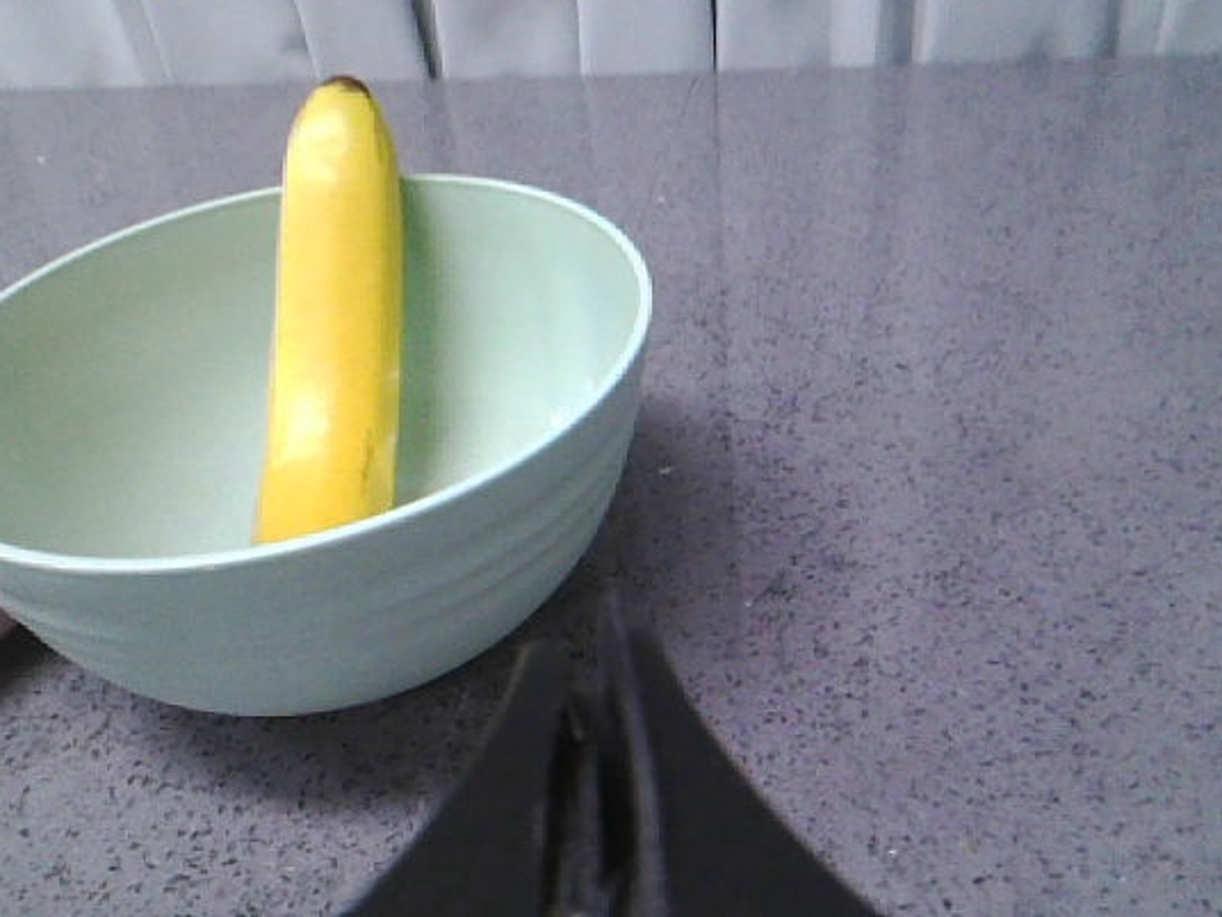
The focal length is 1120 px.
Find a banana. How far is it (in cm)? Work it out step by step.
Location: (329, 475)
Edge pixels: (277, 307), (400, 317)
Size in pixels = sqrt((400 - 277)**2 + (317 - 307)**2) = 123 px
True size ~ 3.7 cm
Distance = focal length * true size / size in pixels = 1120 * 3.7 / 123 = 33.7 cm
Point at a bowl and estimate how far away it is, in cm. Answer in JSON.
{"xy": [80, 429], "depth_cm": 35.4}
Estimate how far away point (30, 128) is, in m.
0.791
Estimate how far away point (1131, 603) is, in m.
0.322
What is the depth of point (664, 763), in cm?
8.7
